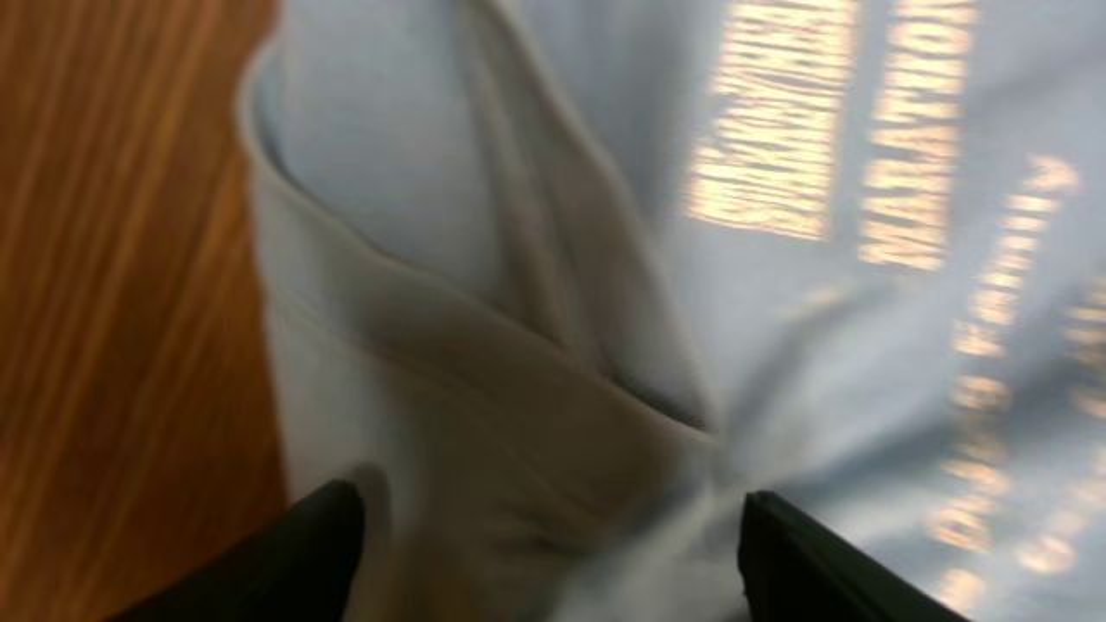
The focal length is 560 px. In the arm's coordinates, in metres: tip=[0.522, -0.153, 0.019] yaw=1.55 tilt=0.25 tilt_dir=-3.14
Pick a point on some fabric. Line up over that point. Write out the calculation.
Fabric: pixel (851, 144)
Going straight down, the gripper lands at: (551, 456)
Error right in the image ≈ 0.055 m
Error up in the image ≈ 0.062 m
Image right, in the arm's axes = (cos(yaw), sin(yaw)) = (cos(1.55), sin(1.55)) = (0.021, 1.000)
Image up, in the arm's axes = (-sin(yaw), cos(yaw)) = (-1.000, 0.021)
Move = error right * image right + error up * image up = 0.055 * (0.021, 1.000) + 0.062 * (-1.000, 0.021) = (-0.061, 0.056) m
New position = tip + move = (0.522, -0.153) + (-0.061, 0.056) = (0.461, -0.097) m
Distance to move = sqrt((-0.061)^2 + 0.056^2) = 0.083 m
Lined up before the move (within 0.02 m)? 0.083 >= 0.02, so no
